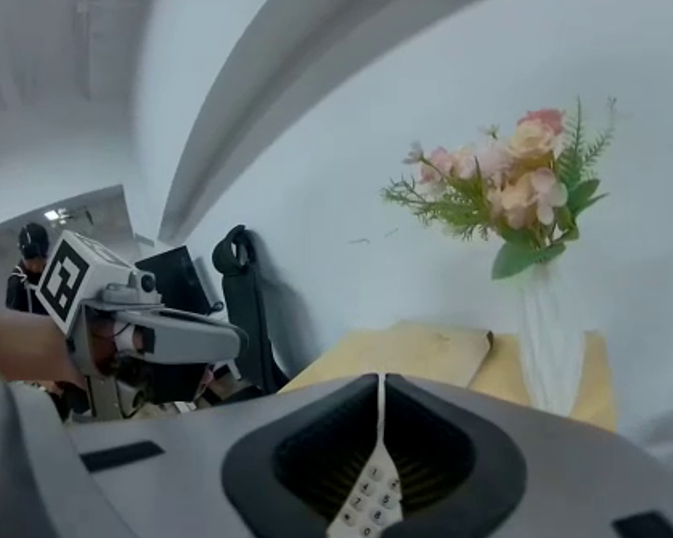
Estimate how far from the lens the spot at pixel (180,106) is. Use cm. 73.7 cm.
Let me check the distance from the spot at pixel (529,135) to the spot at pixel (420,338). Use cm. 39.5 cm.
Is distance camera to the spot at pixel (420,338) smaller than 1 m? Yes.
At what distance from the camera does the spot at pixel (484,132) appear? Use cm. 30.0 cm.
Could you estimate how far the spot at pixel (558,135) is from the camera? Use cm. 10.9 cm.
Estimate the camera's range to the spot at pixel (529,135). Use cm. 11.8 cm.
